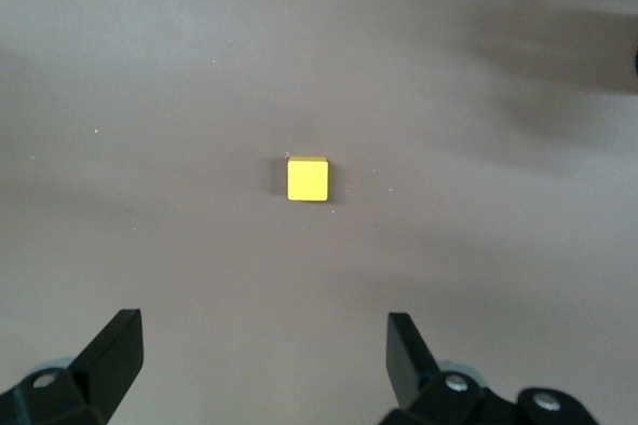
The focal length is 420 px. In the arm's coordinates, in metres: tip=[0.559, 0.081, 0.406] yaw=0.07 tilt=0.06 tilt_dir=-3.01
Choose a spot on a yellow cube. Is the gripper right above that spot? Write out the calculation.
Yellow cube: at (309, 172)
Where the gripper would land: (303, 184)
Offset right in the image ≈ 0.007 m
Offset up in the image ≈ 0.016 m
Image right, in the arm's axes = (cos(yaw), sin(yaw)) = (cos(0.07), sin(0.07)) = (0.998, 0.070)
Image up, in the arm's axes = (-sin(yaw), cos(yaw)) = (-0.070, 0.998)
Move = offset right · image right + offset up · image up = 0.007 · (0.998, 0.070) + 0.016 · (-0.070, 0.998) = (0.006, 0.016) m
Target = tip + move = (0.559, 0.081) + (0.006, 0.016) = (0.565, 0.097) m
Distance to move = √(0.006² + 0.016²) = 0.017 m
Lined up (within 0.02 m)? 0.017 < 0.02, so yes
